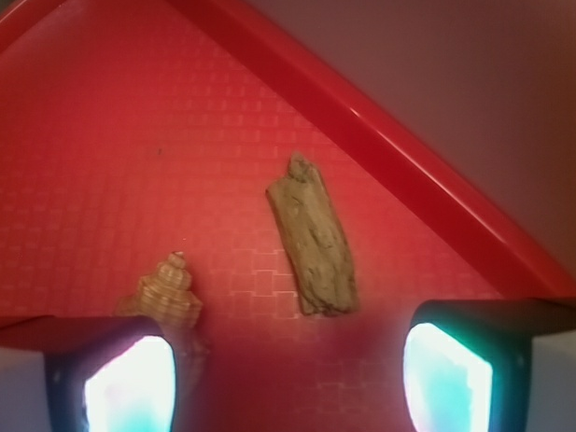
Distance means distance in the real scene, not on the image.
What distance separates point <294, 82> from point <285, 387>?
129 mm
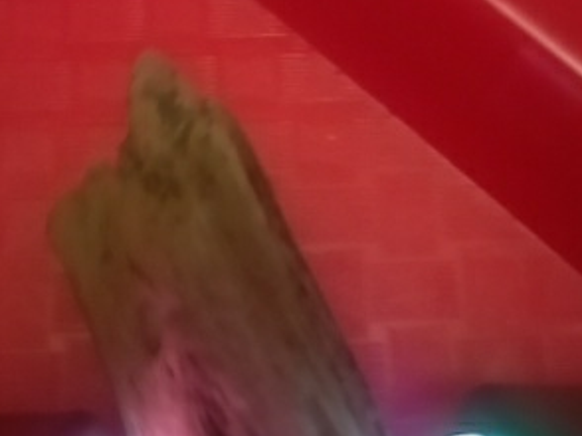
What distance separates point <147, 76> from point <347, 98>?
20 mm
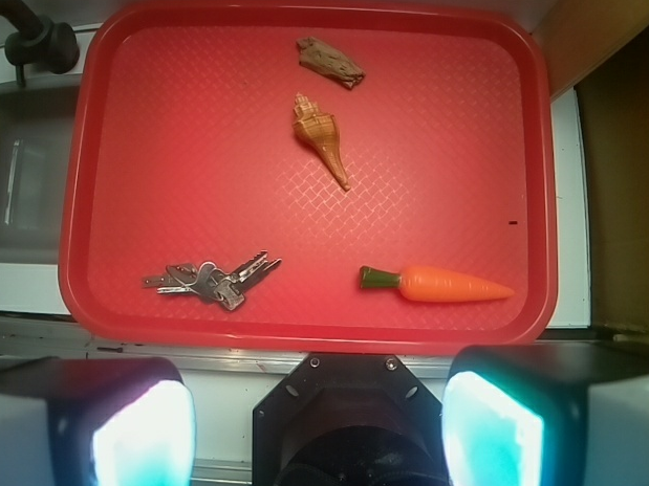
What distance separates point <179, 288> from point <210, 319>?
36 mm
